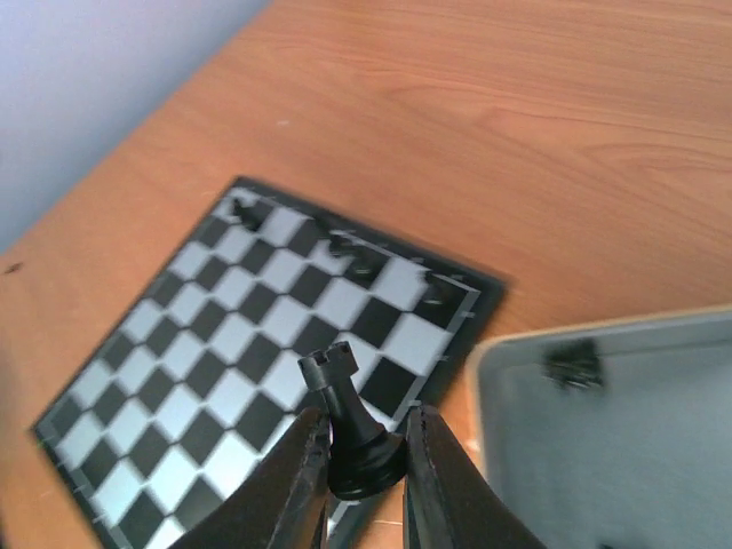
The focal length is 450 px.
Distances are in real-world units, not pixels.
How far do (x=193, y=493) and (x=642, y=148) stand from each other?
381 millimetres

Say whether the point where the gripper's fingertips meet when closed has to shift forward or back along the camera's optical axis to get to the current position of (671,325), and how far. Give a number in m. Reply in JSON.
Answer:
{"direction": "forward", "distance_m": 0.111}

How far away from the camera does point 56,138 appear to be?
583 millimetres

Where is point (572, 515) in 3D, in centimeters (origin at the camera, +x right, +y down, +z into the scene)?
(10.4, 12.2, 22.3)

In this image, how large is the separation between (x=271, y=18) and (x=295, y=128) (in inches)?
9.78

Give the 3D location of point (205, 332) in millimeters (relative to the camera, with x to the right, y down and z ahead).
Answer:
(-125, 47, 349)

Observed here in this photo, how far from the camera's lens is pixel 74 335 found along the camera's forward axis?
0.427 m

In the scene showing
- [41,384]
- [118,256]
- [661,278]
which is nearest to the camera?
[661,278]

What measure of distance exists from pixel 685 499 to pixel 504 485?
8.3 centimetres

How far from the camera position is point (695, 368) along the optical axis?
23.4cm

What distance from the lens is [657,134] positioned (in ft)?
1.014

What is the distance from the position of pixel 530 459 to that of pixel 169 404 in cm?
24.9

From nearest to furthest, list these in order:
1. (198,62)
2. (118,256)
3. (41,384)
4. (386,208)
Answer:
(386,208)
(41,384)
(118,256)
(198,62)

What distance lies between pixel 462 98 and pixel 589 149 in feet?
0.405

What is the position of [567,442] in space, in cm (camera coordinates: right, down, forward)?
(10.9, 9.1, 23.9)

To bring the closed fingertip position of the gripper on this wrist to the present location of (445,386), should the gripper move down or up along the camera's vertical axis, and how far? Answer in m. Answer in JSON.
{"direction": "down", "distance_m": 0.034}

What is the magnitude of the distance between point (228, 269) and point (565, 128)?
29.0 centimetres

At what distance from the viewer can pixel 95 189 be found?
1.804 feet

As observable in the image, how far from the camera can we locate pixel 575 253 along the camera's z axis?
29.0 cm

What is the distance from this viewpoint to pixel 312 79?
0.494 metres

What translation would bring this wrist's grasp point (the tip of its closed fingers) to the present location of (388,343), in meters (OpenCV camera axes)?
(0.013, 0.013, 0.193)

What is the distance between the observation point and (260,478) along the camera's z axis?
6.1cm

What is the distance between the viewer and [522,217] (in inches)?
12.47

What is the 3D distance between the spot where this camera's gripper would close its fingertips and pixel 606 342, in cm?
18.1

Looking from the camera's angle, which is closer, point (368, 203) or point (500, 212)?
point (500, 212)

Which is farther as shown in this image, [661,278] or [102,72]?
[102,72]
